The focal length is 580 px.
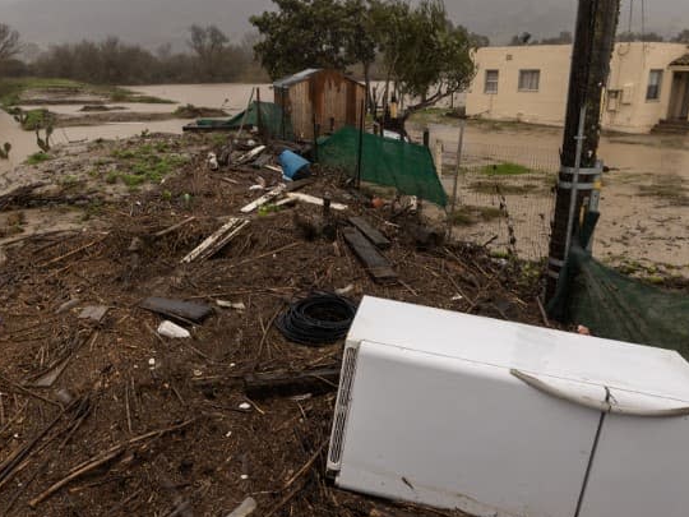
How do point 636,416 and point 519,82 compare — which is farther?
point 519,82

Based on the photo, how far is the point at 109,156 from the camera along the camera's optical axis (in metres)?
16.5

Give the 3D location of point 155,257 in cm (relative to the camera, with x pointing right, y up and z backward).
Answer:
(-237, 0, -732)

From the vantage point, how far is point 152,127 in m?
28.5

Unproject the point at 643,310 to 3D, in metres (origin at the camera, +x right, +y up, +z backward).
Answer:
(2.26, -0.40, -4.33)

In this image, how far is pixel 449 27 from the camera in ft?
58.0

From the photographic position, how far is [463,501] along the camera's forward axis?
286 cm

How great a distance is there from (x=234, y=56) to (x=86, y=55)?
16409 mm

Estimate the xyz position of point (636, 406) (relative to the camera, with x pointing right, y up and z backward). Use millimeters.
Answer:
(1292, -659, -2502)

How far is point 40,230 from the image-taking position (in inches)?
390

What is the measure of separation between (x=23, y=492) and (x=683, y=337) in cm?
446

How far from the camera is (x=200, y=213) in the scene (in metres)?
8.99

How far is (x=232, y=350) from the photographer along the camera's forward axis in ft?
16.3

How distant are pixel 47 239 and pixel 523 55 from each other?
26.0 meters

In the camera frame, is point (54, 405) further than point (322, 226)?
No

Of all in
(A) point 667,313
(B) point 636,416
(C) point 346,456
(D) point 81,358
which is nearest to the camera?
(B) point 636,416

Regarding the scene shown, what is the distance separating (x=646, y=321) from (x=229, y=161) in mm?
10443

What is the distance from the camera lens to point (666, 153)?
69.5 feet

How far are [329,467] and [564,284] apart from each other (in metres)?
3.22

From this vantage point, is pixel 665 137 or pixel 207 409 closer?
pixel 207 409

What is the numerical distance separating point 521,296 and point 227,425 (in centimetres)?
374

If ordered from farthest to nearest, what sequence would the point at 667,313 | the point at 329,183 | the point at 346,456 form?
the point at 329,183 → the point at 667,313 → the point at 346,456

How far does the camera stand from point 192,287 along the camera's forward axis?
6235mm
